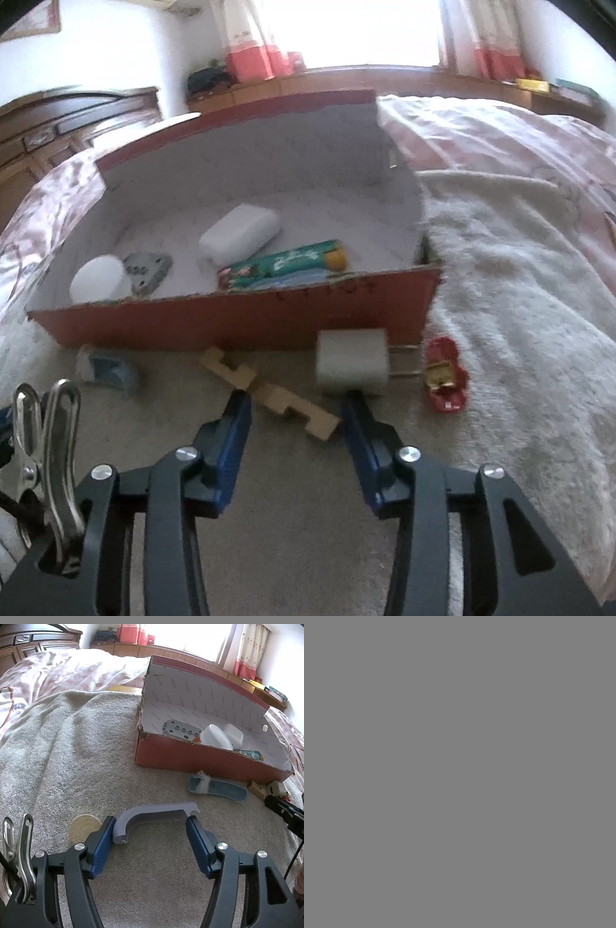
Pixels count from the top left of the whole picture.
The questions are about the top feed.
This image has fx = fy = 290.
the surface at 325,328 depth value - 0.126m
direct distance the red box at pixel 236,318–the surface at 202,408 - 0.053m
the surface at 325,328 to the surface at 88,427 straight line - 0.158m
